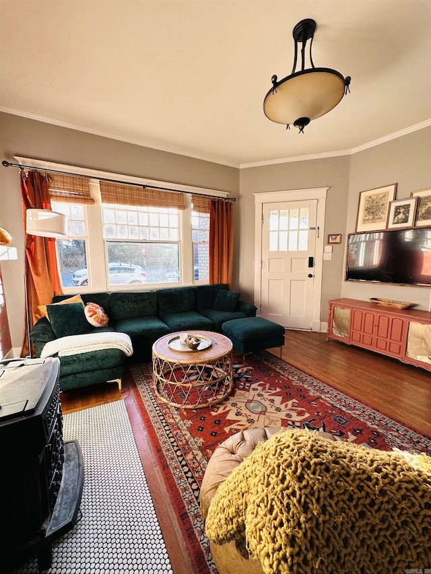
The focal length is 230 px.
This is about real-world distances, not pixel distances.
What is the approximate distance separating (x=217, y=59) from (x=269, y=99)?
2.08 feet

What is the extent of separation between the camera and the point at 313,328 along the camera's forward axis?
4023mm

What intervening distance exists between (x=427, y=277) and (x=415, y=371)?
1.17m

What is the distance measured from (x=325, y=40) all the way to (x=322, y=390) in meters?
2.99

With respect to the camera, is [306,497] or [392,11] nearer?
[306,497]

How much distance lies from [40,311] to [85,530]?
2450 millimetres

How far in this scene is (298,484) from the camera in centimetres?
46

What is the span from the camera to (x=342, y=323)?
338 centimetres

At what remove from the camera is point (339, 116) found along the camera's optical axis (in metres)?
2.68

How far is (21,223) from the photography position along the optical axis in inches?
109

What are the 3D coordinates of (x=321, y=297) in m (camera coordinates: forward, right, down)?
(3.94, 1.83, 0.17)

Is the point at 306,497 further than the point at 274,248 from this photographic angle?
No

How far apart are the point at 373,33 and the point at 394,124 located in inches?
62.5

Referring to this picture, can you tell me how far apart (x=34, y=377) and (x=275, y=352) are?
106 inches

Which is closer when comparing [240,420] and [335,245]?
[240,420]

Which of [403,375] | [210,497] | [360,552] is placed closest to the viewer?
[360,552]

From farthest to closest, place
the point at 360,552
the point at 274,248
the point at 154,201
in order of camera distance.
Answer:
the point at 274,248 → the point at 154,201 → the point at 360,552

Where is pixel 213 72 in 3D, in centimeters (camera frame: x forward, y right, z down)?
(205, -2, -193)

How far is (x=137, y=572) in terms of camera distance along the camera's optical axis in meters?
0.98

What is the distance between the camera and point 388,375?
256 cm

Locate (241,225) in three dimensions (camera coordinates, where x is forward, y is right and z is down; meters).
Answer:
(4.32, 0.49, -1.16)

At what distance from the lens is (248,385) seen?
2346 millimetres

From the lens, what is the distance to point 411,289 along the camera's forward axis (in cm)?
304
